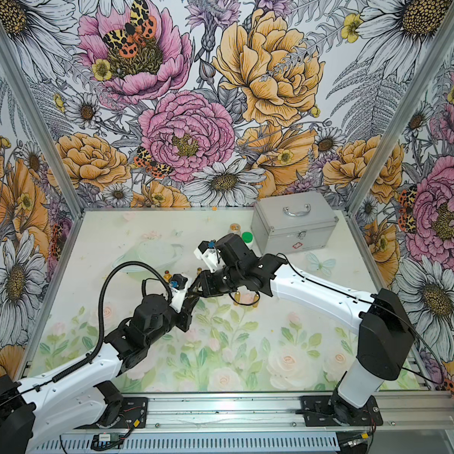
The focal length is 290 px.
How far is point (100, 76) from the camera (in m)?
0.863
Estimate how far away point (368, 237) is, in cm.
118.0
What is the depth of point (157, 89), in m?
0.896
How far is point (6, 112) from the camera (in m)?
0.838
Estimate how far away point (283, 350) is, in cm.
86.2
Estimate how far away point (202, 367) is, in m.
0.832
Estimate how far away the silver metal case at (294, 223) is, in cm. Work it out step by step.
Endpoints: (294, 194), (294, 252)
Real size ≈ 21.3 cm
Apparent size = 252 − 194 = 58 px
Distance = focal length × real size ÷ apparent size = 290 × 21.3 ÷ 58 = 106.5 cm
